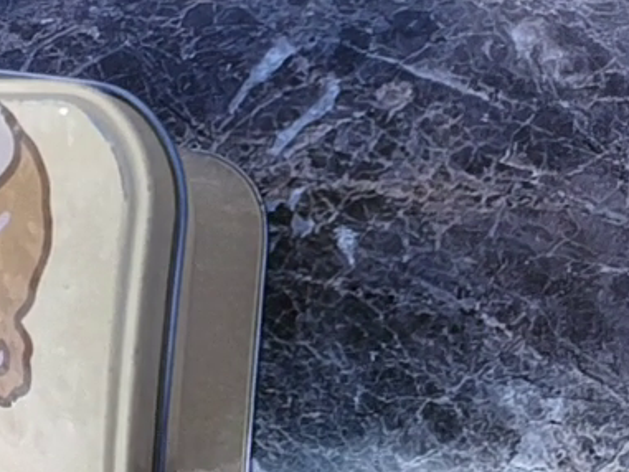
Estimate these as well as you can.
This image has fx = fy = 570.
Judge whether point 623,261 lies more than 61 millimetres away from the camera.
Yes.
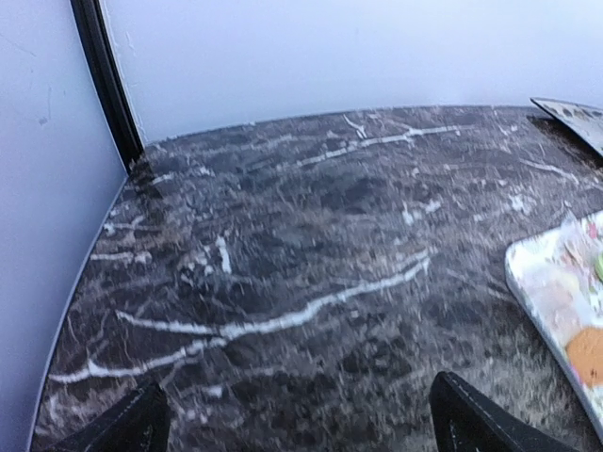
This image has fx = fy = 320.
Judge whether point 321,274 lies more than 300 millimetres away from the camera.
No.
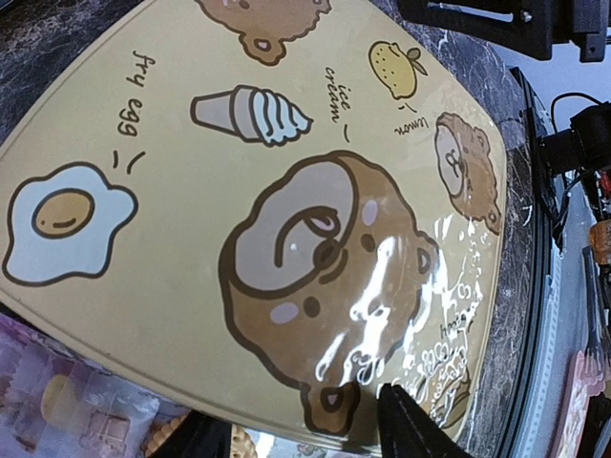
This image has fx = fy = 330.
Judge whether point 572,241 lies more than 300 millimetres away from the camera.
Yes.
